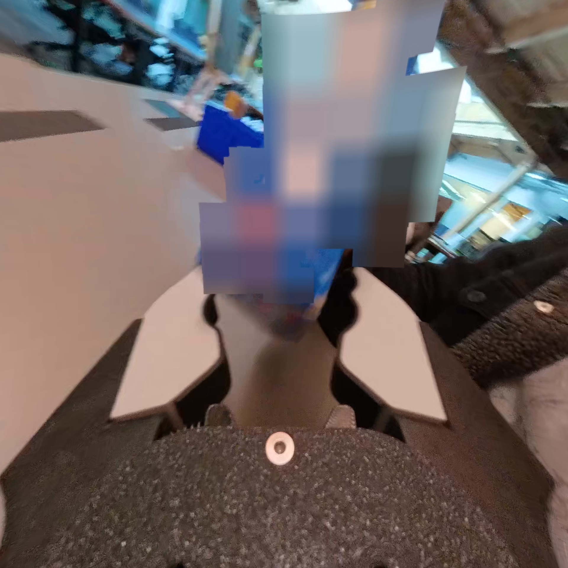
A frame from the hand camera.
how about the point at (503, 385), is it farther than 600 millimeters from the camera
nope
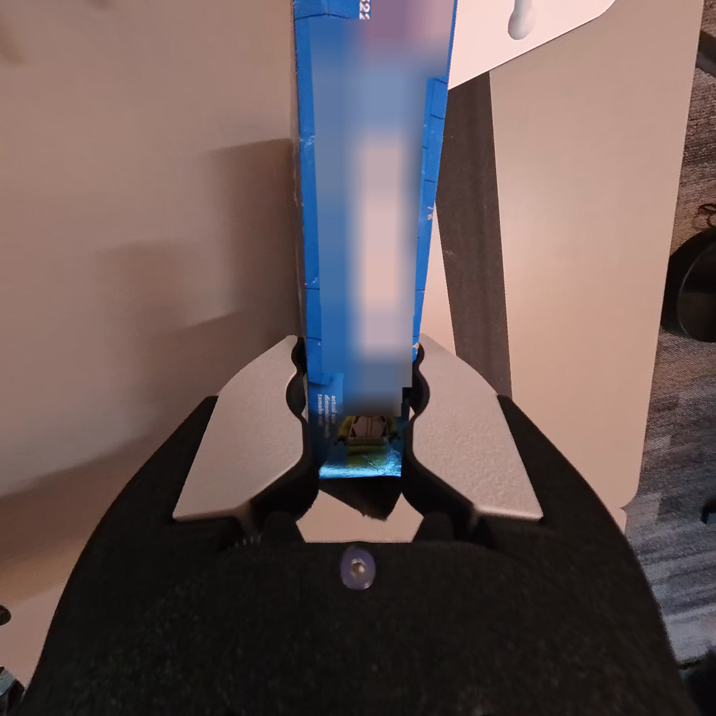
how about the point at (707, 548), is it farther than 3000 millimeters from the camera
nope
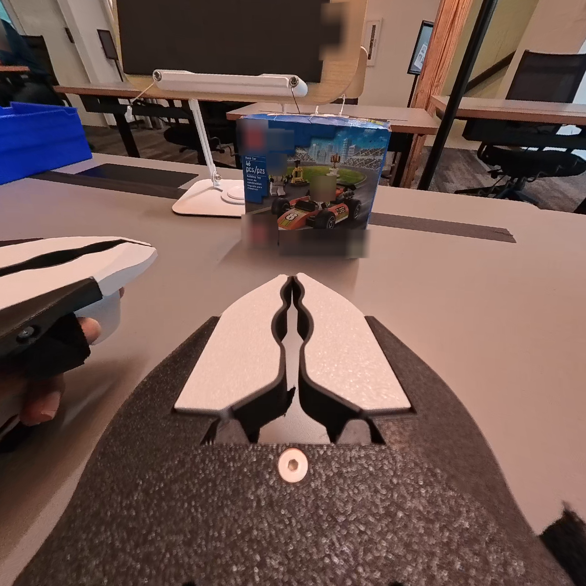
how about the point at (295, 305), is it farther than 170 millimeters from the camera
nope
